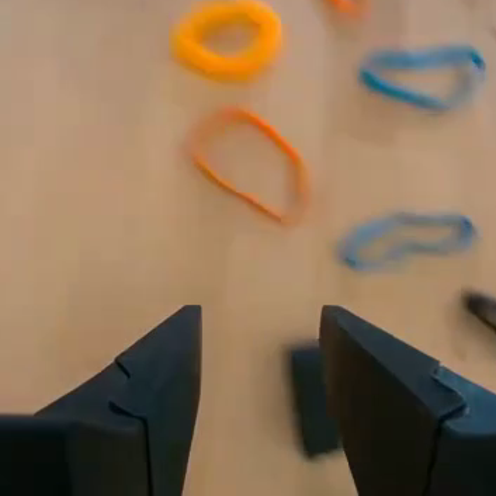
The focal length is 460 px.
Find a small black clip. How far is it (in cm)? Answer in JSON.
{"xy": [311, 398], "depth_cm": 22.0}
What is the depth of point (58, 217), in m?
0.22
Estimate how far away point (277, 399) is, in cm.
23.0
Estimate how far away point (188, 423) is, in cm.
8.9
